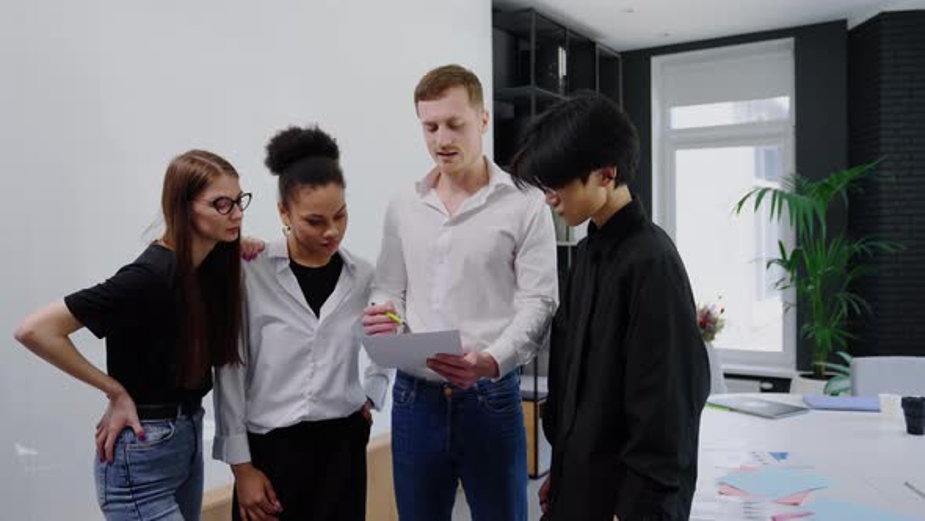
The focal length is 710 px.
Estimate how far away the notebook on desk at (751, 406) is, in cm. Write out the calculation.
Edge pixels: (711, 396), (798, 414)
Physical size: about 29.7 cm
Size in pixels = sqrt((798 - 711)^2 + (414 - 396)^2) = 89 px
Distance = focal length * physical size / size in pixels = 710 * 29.7 / 89 = 236.9 cm
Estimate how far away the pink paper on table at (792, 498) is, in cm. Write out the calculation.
Edge pixels: (776, 501), (814, 491)
Physical size: about 8.3 cm
Size in pixels = sqrt((814 - 776)^2 + (501 - 491)^2) = 39 px
Distance = focal length * physical size / size in pixels = 710 * 8.3 / 39 = 151.1 cm
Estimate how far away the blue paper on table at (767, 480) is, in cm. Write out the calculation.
Edge pixels: (719, 482), (827, 482)
Physical size: about 24.6 cm
Size in pixels = 827 - 719 = 108 px
Distance = focal length * physical size / size in pixels = 710 * 24.6 / 108 = 161.7 cm
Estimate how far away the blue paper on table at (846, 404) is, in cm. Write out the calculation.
Edge pixels: (804, 402), (879, 404)
Physical size: about 26.1 cm
Size in pixels = sqrt((879 - 804)^2 + (404 - 402)^2) = 75 px
Distance = focal length * physical size / size in pixels = 710 * 26.1 / 75 = 247.1 cm
